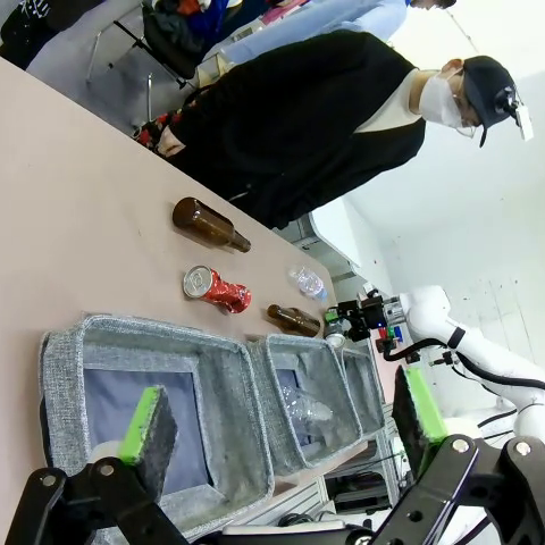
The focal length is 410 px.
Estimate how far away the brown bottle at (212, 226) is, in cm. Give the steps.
Physical span ~ 5.2 cm
Edge pixels: (205, 241), (219, 213)
Span in pixels = sqrt((219 - 205)**2 + (241 - 213)**2) = 31 px
Depth = focal length * physical span / span in pixels = 410 * 5.2 / 31 = 68.8 cm
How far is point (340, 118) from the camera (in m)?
0.870
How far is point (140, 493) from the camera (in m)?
0.086
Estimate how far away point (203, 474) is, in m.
0.511
